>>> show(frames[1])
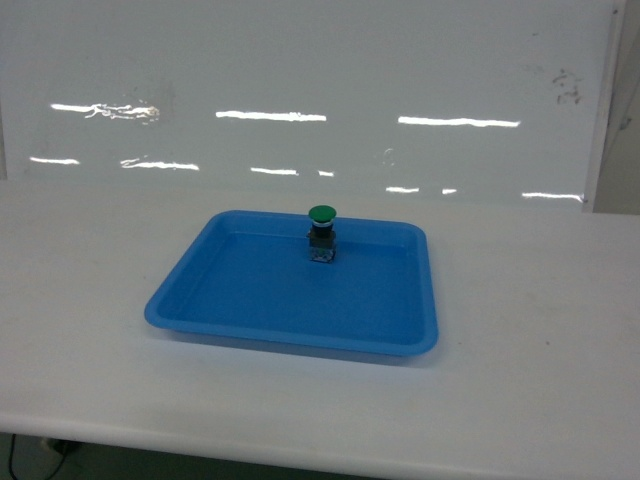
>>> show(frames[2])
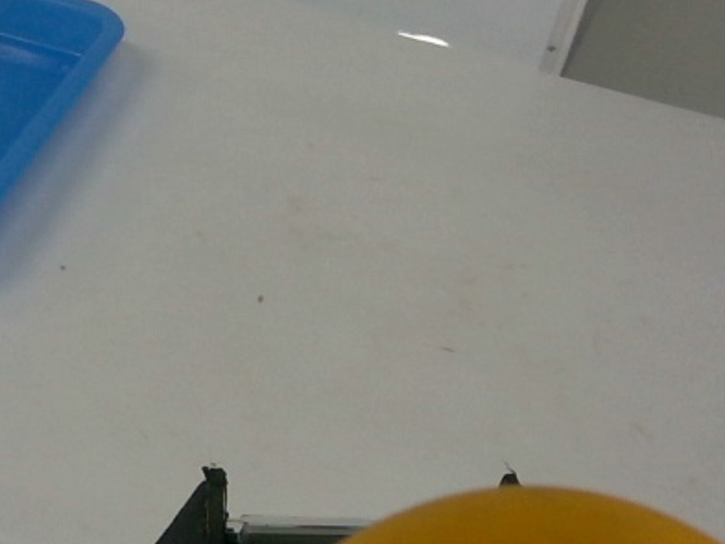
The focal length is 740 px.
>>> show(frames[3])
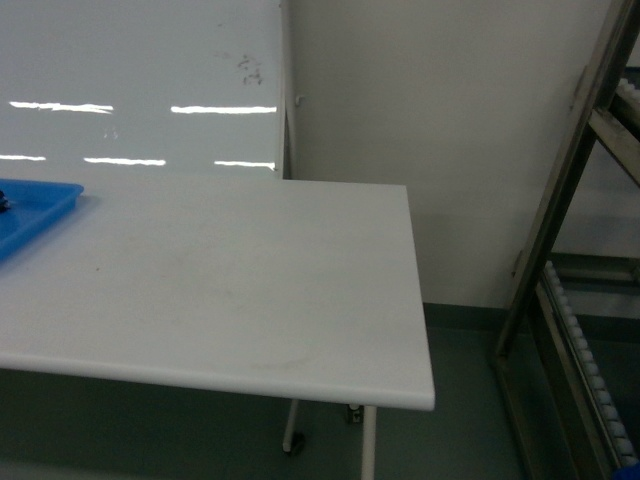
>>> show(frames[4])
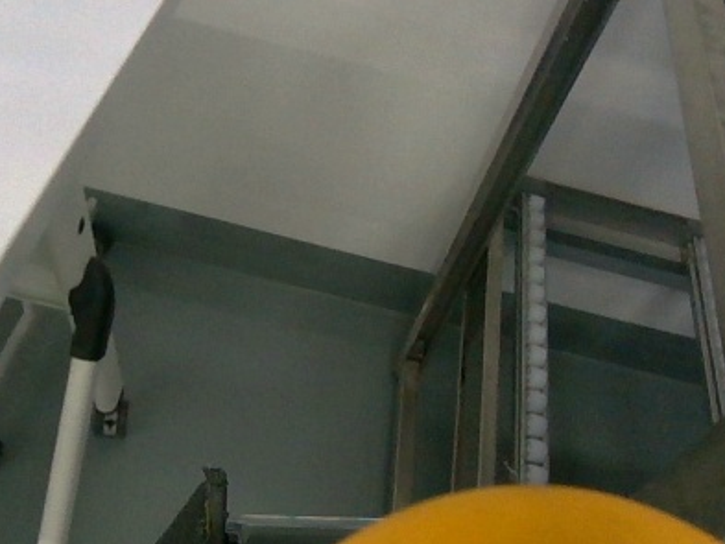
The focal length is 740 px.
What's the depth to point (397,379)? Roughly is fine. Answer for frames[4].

53 inches

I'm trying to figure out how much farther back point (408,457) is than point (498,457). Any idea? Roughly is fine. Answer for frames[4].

8 inches

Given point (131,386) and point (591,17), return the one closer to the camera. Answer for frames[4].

point (591,17)

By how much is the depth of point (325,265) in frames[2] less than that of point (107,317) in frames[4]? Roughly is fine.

14 inches

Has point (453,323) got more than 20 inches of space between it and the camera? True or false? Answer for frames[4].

true

